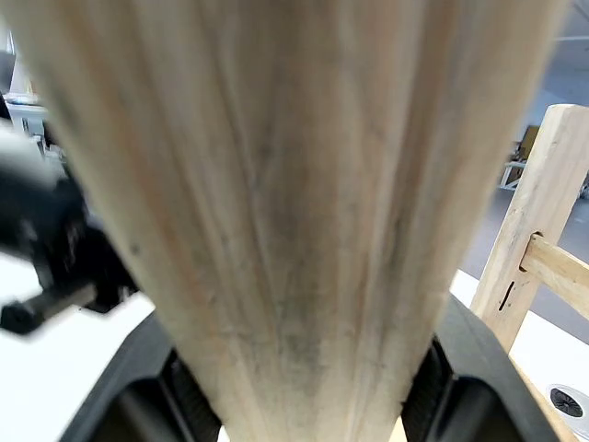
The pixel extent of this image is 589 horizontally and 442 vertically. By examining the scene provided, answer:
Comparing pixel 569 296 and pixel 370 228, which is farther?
pixel 569 296

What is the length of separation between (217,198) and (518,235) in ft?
0.774

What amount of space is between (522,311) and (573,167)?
4.58 inches

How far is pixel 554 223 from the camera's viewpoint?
0.684 ft

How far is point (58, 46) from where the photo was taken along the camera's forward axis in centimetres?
3.5

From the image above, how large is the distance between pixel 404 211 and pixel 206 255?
0.034 metres

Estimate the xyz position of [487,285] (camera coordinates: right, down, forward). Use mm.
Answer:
(143, 41, 222)

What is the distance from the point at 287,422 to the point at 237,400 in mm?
14

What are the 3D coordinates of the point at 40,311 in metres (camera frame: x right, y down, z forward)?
(-0.119, 0.035, 0.125)

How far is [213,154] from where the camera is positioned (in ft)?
0.135

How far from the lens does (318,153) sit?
0.135 feet

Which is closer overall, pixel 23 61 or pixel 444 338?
pixel 23 61

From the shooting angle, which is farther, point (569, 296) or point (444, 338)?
point (569, 296)

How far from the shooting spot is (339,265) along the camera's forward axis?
0.049m

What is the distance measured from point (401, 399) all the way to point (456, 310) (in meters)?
0.024

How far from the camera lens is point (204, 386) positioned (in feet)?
0.204

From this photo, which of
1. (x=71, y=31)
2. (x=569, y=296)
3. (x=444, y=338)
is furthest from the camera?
(x=569, y=296)

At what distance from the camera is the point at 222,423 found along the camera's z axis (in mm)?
68

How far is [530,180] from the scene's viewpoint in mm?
202

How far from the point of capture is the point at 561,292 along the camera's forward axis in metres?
0.191

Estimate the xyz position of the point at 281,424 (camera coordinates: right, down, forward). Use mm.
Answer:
(-6, 46, 68)

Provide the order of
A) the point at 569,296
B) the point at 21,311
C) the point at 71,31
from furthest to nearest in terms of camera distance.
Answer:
the point at 569,296
the point at 21,311
the point at 71,31

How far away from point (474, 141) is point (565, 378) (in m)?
0.375
